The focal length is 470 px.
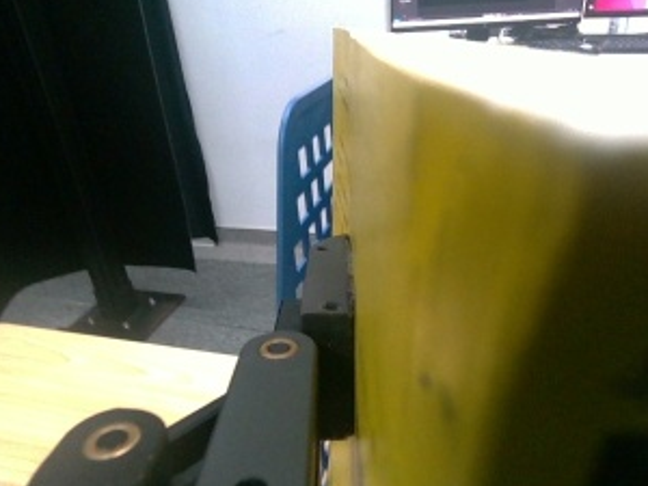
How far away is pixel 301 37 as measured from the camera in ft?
5.282

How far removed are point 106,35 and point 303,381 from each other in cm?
145.0

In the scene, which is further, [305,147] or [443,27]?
[443,27]

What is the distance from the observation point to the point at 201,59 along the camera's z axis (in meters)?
1.755

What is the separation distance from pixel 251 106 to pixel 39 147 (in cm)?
71.2

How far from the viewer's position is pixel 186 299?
1772mm

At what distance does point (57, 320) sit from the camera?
1673 millimetres

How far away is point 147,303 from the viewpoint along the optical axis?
174.3cm

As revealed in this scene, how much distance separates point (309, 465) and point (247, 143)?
6.145 ft

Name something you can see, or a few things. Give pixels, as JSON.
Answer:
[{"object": "book", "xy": [558, 279]}]

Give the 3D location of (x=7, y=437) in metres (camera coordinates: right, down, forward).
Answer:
(-0.267, 0.165, 0.407)

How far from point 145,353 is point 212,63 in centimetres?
149.5

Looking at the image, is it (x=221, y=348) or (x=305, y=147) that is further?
(x=221, y=348)

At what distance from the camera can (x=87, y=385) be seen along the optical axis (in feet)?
1.489

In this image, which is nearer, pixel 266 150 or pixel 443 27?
pixel 443 27

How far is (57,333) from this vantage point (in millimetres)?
532

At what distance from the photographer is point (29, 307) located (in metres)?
1.766

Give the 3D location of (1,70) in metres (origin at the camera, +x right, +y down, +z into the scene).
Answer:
(-0.868, -0.466, 1.303)
